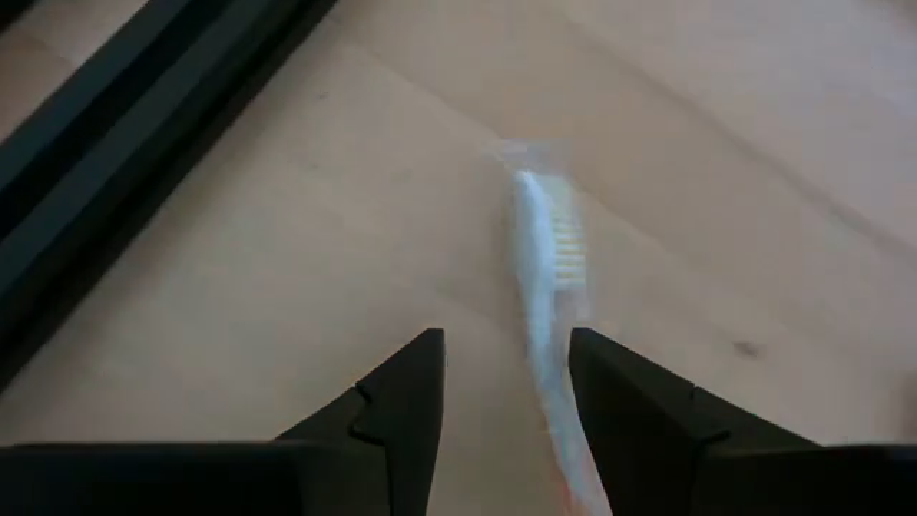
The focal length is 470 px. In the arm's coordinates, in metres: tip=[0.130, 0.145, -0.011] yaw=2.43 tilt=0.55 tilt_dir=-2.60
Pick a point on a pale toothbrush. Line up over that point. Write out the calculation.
Pale toothbrush: pixel (545, 273)
Going straight down, the gripper lands at: (499, 343)
Error right in the image ≈ 0.012 m
Error up in the image ≈ 0.017 m
Image right, in the arm's axes = (cos(yaw), sin(yaw)) = (cos(2.43), sin(2.43)) = (-0.757, 0.653)
Image up, in the arm's axes = (-sin(yaw), cos(yaw)) = (-0.653, -0.757)
Move = error right * image right + error up * image up = 0.012 * (-0.757, 0.653) + 0.017 * (-0.653, -0.757) = (-0.020, -0.005) m
New position = tip + move = (0.130, 0.145) + (-0.020, -0.005) = (0.110, 0.140) m
Length of the move = sqrt((-0.020)^2 + (-0.005)^2) = 0.021 m
Lined up to begin with (within 0.02 m)? 0.021 >= 0.02, so no
